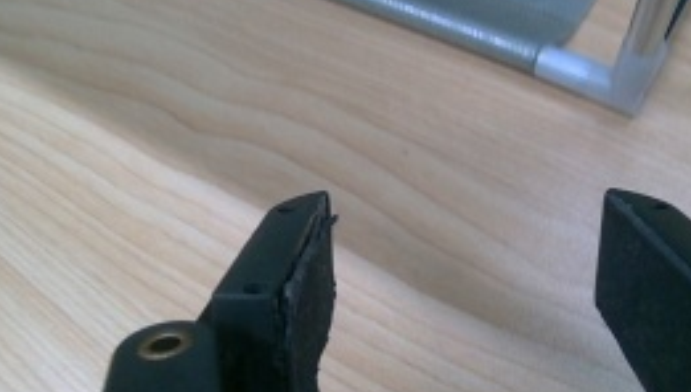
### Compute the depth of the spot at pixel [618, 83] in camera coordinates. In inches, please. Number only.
6.8

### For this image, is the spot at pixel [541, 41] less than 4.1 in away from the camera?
no

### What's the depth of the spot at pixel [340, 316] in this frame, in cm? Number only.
16.7

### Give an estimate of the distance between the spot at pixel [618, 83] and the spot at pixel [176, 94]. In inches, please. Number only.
6.1

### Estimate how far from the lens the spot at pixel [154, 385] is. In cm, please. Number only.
6.3

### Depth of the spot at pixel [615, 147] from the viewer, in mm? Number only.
172

